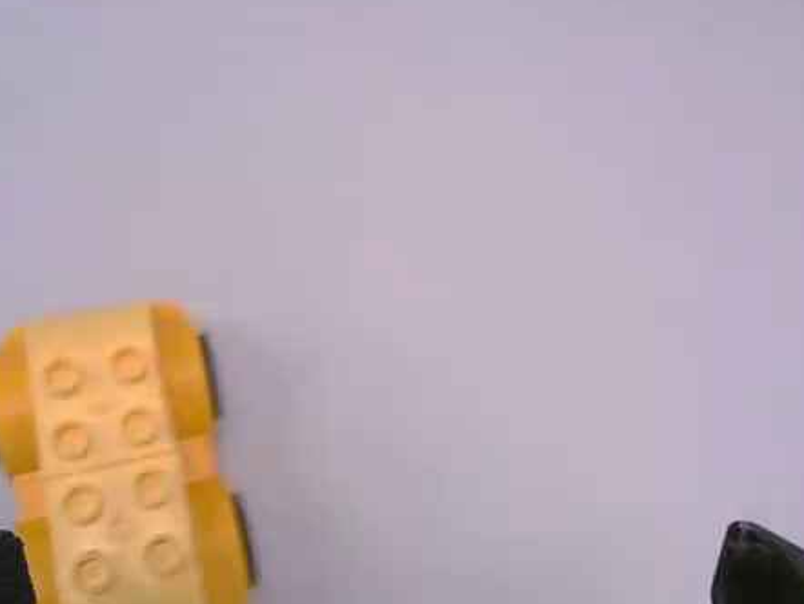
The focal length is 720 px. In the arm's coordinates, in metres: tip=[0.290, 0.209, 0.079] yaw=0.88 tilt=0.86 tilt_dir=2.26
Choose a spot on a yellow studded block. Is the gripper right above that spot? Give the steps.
Yellow studded block: at (99, 399)
Going straight down, the gripper lands at: (280, 586)
Gap right in the picture ≈ -0.051 m
Gap up in the picture ≈ 0.042 m
Picture right, in the arm's axes = (cos(yaw), sin(yaw)) = (cos(0.88), sin(0.88)) = (0.637, 0.771)
Picture up, in the arm's axes = (-sin(yaw), cos(yaw)) = (-0.771, 0.637)
Move = gap right × picture right + gap up × picture up = -0.051 × (0.637, 0.771) + 0.042 × (-0.771, 0.637) = (-0.065, -0.013) m
Goal = tip + move = (0.290, 0.209) + (-0.065, -0.013) = (0.225, 0.196) m
Length of the move = √((-0.065)² + (-0.013)²) = 0.066 m
Lined up (within 0.02 m)? 0.066 ≥ 0.02, so no
